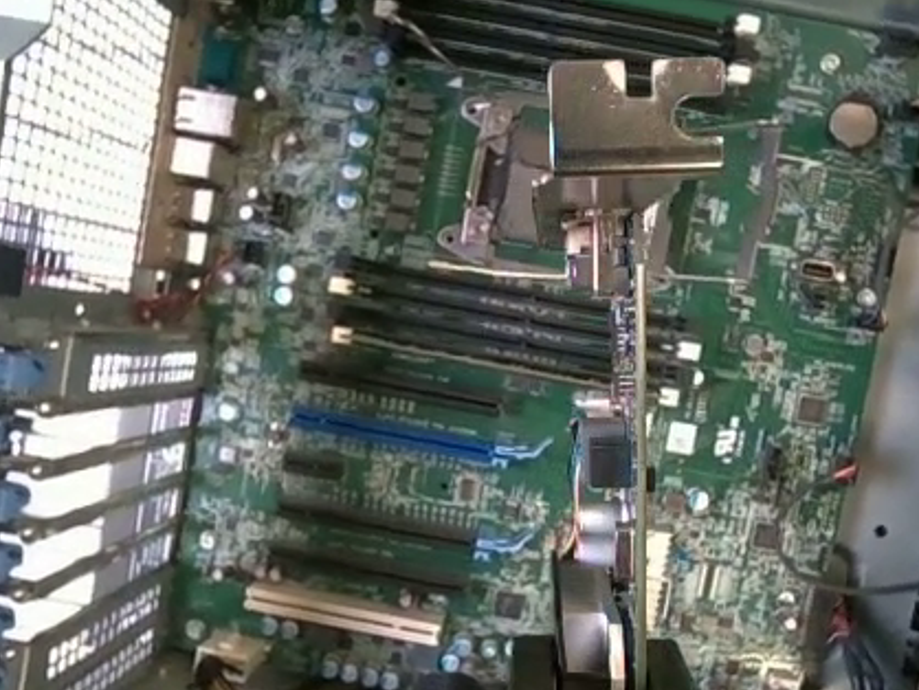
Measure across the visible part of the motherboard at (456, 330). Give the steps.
Physical span ≈ 28.9 cm
Edges: (204, 282), (861, 407)
Span in pixels = √((861 − 204)² + (407 − 282)²) = 669 px
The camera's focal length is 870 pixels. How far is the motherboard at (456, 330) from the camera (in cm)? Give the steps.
Distance from the camera = focal length × physical span ÷ span in pixels = 870 × 28.9 ÷ 669 = 37.6 cm
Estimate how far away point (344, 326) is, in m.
0.365
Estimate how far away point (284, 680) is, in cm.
38.0
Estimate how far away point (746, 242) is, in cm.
36.7
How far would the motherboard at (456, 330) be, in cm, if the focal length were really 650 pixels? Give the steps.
Distance from the camera = focal length × physical span ÷ span in pixels = 650 × 28.9 ÷ 669 = 28.1 cm
